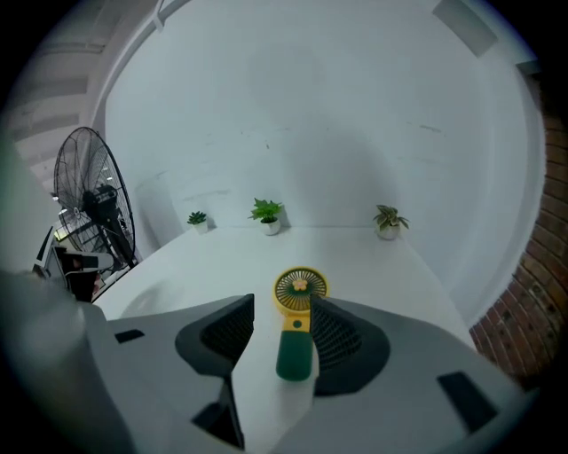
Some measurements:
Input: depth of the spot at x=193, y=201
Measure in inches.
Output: 18.9 inches.
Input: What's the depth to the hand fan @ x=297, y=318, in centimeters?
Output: 13.3 centimeters.
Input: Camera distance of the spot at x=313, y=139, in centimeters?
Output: 30.1 centimeters.
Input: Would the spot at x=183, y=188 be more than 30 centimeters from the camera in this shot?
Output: Yes.
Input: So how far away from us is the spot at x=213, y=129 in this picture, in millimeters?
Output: 340 millimeters.
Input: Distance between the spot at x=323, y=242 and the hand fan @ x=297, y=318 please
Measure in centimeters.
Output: 22.2 centimeters.
